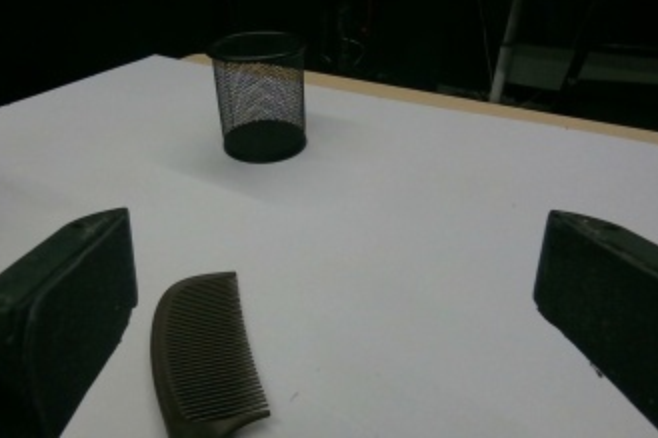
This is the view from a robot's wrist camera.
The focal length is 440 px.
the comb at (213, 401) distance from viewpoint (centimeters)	20
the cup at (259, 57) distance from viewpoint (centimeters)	35
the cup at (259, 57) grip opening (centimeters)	7
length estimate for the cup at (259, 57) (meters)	0.13
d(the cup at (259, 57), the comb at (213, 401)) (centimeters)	25
